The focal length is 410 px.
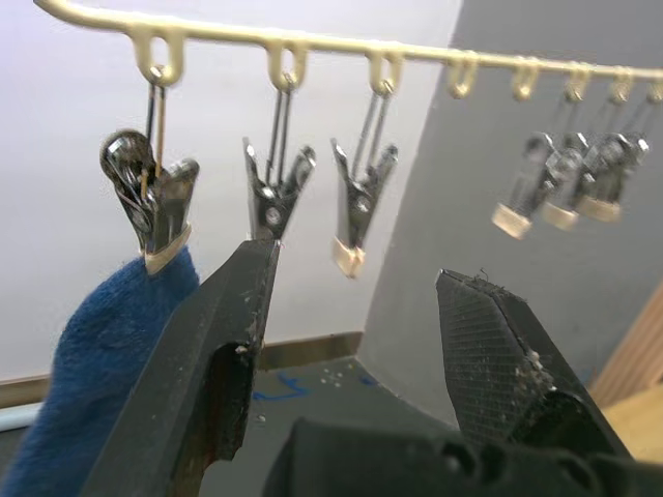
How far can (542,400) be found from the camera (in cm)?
6.3

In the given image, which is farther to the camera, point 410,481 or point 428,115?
point 428,115

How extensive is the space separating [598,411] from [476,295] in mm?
31

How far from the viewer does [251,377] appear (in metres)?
0.066

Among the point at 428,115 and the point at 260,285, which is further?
the point at 428,115

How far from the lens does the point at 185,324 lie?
6.9 centimetres

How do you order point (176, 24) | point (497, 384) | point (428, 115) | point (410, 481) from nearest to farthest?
point (410, 481), point (497, 384), point (176, 24), point (428, 115)

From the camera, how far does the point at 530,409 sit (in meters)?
0.065

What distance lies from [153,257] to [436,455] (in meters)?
0.126

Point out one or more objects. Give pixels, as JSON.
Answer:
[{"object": "clip hanger", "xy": [311, 42]}]

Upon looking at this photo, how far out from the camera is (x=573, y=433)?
2.46 inches

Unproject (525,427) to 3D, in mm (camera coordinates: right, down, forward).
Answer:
(31, 29, 65)

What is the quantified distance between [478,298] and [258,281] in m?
0.047

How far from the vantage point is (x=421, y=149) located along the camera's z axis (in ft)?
2.490

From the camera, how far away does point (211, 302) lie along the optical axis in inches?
2.85

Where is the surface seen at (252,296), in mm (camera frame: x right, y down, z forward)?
(-15, 9, 74)

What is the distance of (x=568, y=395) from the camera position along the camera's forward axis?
63 mm

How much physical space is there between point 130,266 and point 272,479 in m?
0.120
